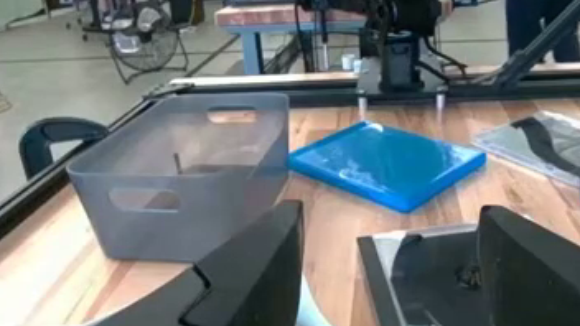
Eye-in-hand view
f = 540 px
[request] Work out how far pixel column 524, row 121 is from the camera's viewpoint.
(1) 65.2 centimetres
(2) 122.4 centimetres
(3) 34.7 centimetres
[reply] 1
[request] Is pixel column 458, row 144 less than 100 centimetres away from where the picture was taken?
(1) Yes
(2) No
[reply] 1
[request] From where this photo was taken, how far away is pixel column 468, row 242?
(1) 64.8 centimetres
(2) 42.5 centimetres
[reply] 2
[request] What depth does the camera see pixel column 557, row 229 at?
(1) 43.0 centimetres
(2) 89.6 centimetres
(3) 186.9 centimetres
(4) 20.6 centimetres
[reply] 1
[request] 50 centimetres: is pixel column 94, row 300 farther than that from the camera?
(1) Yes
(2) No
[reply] 2
